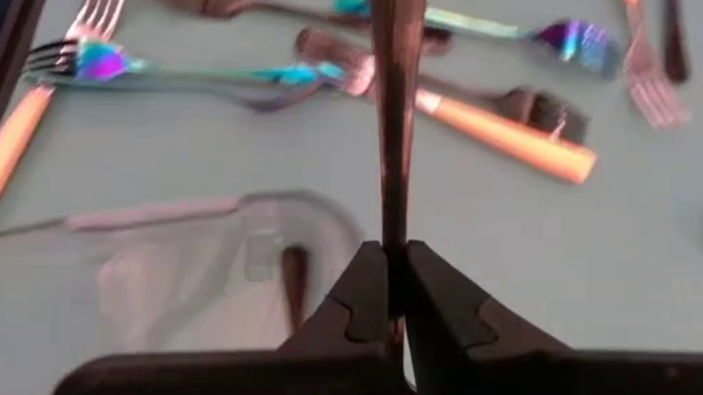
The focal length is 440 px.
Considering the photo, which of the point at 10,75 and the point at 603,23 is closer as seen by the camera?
the point at 10,75

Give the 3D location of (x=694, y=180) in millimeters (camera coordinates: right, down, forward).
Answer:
(243, -12, 309)

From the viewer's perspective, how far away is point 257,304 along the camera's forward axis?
0.276 m

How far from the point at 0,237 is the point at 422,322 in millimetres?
295

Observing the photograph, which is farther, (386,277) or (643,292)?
(643,292)

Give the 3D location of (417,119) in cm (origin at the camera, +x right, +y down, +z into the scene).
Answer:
(4.4, -5.2, 29.2)

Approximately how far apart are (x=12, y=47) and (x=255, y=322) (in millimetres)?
230

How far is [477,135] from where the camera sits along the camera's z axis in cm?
28.9

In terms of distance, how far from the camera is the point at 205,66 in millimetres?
281

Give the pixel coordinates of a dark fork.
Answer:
[390, 119]

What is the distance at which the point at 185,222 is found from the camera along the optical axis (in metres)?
0.275

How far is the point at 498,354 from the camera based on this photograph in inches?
2.31

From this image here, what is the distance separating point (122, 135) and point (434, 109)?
0.657ft

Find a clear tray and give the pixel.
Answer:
[190, 267]

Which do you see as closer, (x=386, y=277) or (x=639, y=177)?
(x=386, y=277)

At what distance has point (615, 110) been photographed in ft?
1.003

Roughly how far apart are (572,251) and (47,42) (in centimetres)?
36.9

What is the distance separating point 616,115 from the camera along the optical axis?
0.306 metres

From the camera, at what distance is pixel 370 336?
0.209 ft
